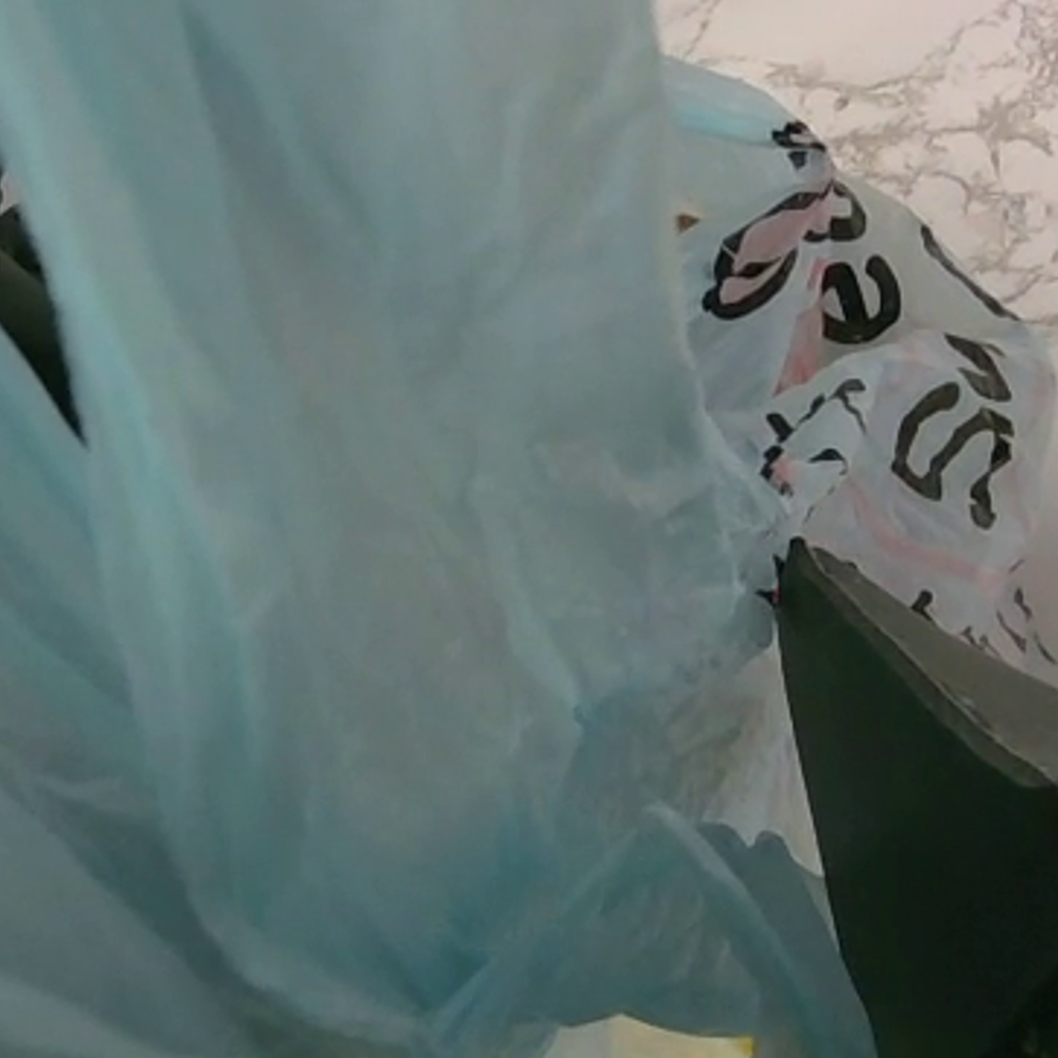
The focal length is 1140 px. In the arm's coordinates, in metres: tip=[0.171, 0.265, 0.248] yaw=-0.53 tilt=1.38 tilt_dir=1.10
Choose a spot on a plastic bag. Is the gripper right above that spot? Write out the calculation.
Plastic bag: pixel (214, 750)
Spot straight below the gripper: (539, 576)
Offset right in the picture ≈ -0.021 m
Offset up in the picture ≈ -0.030 m
Picture right, in the arm's axes = (cos(yaw), sin(yaw)) = (cos(-0.53), sin(-0.53)) = (0.863, -0.506)
Picture up, in the arm's axes = (-sin(yaw), cos(yaw)) = (0.506, 0.863)
Move = offset right * picture right + offset up * picture up = -0.021 * (0.863, -0.506) + (-0.030) * (0.506, 0.863) = (-0.033, -0.015) m
Goal = tip + move = (0.171, 0.265) + (-0.033, -0.015) = (0.138, 0.250) m
Length of the move = sqrt((-0.033)^2 + (-0.015)^2) = 0.036 m
Lined up (within 0.02 m)? 0.036 >= 0.02, so no
